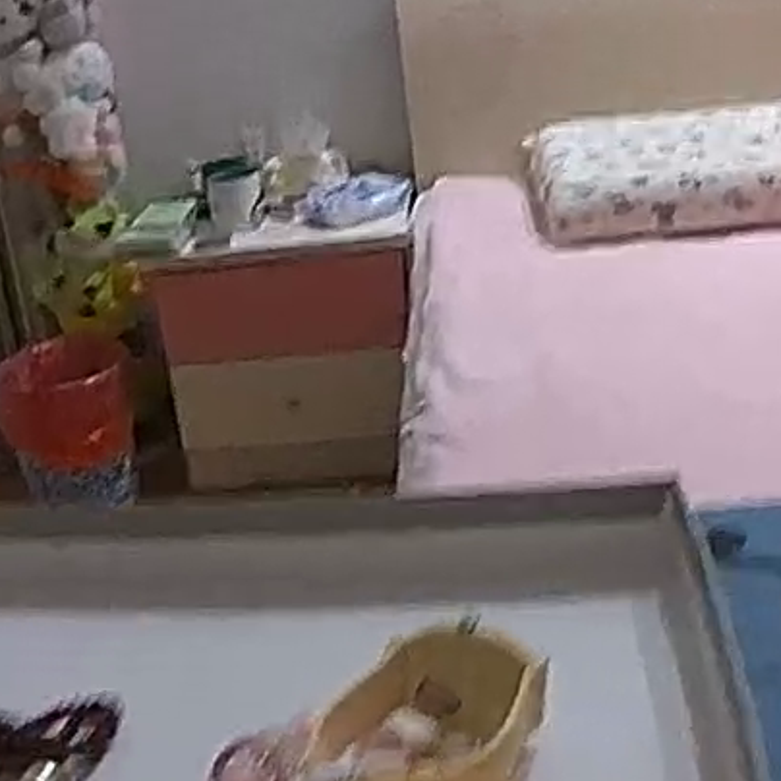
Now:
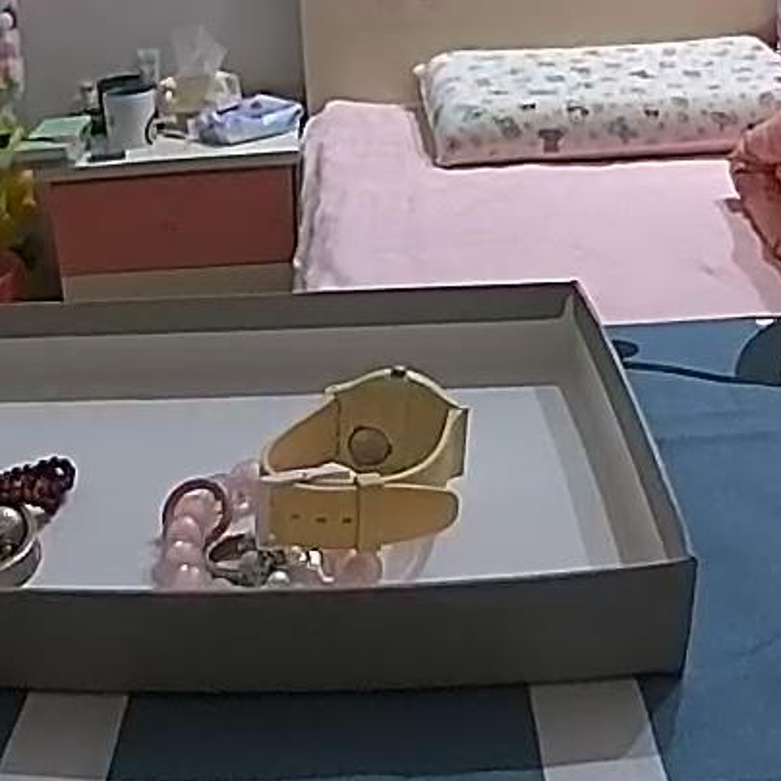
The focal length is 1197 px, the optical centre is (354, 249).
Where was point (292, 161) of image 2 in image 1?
[401, 243]
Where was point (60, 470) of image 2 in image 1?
[105, 715]
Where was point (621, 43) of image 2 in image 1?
[734, 105]
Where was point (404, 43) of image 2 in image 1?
[512, 114]
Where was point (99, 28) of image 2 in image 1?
[202, 105]
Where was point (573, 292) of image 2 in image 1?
[671, 493]
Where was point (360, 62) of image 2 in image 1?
[468, 135]
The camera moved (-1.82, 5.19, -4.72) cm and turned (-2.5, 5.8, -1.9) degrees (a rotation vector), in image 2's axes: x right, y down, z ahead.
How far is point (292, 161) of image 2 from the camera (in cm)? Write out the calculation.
Match in image 1: (401, 243)
Lens distortion: small
Corrected for the turn = (401, 243) rotated by (2.5, -5.8, 1.9) degrees = (281, 190)
Parallax in y = 190 - 161 = 29 px
Pixels from centre = 190 - 249 = -59 px
Depth = (focal length * move down - pixels from centre * move ahead) / parallax = (1197 * 5.19 - (-59) * (-4.72)) / 29 = (6212.43 - 278.48) / 29 = 5933.95 / 29 = 204.6 cm
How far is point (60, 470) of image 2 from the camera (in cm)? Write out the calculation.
Match in image 1: (105, 715)
Lens distortion: too large to triangulate
Estimated depth ~ 39.0 cm
